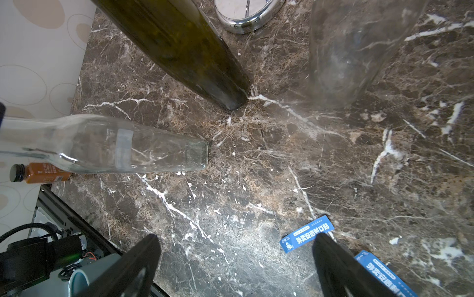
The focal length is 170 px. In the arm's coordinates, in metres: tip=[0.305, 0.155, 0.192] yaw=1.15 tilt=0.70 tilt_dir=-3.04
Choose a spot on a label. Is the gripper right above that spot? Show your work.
Label: pixel (305, 234)
Spot straight below the gripper: (282, 197)
Offset right in the image ≈ 0.031 m
Offset up in the image ≈ -0.047 m
Image right, in the arm's axes = (cos(yaw), sin(yaw)) = (cos(1.15), sin(1.15)) = (0.408, 0.913)
Image up, in the arm's axes = (-sin(yaw), cos(yaw)) = (-0.913, 0.408)
Move = offset right × image right + offset up × image up = 0.031 × (0.408, 0.913) + (-0.047) × (-0.913, 0.408) = (0.056, 0.009) m
New position = tip + move = (0.305, 0.155) + (0.056, 0.009) = (0.361, 0.164) m
Length of the move = √(0.056² + 0.009²) = 0.057 m
Lined up (within 0.02 m)? 0.057 ≥ 0.02, so no
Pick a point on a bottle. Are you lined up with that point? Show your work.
Bottle: pixel (168, 28)
Spot straight below the gripper: (282, 197)
Offset right in the image ≈ -0.066 m
Offset up in the image ≈ 0.151 m
Image right, in the arm's axes = (cos(yaw), sin(yaw)) = (cos(1.15), sin(1.15)) = (0.408, 0.913)
Image up, in the arm's axes = (-sin(yaw), cos(yaw)) = (-0.913, 0.408)
Move = offset right × image right + offset up × image up = -0.066 × (0.408, 0.913) + 0.151 × (-0.913, 0.408) = (-0.165, 0.001) m
New position = tip + move = (0.305, 0.155) + (-0.165, 0.001) = (0.140, 0.156) m
Length of the move = √((-0.165)² + 0.001²) = 0.165 m
Lined up (within 0.02 m)? 0.165 ≥ 0.02, so no
